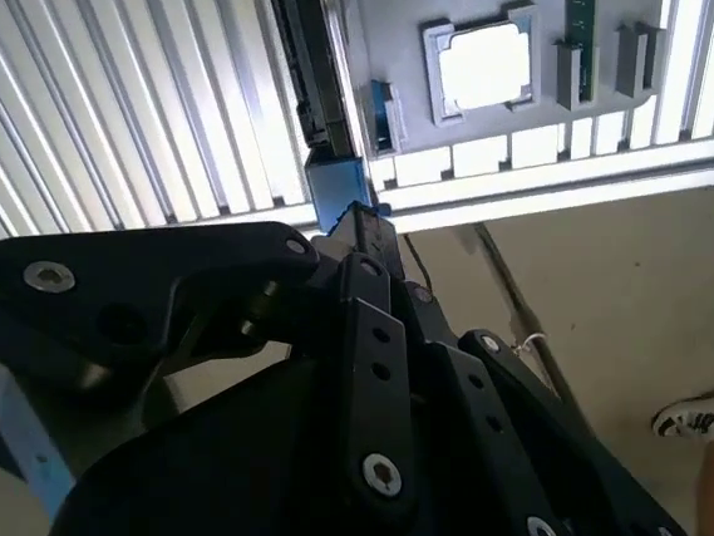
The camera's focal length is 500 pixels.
Point 247,450 is at a depth of 6.9 centimeters.
The depth of point 713,104 is 31.3 centimeters.
As the crow flies, point 247,450 to point 678,167 is 37.0 centimeters.
Point 62,370 has a depth from the camera of 6.4 centimeters.
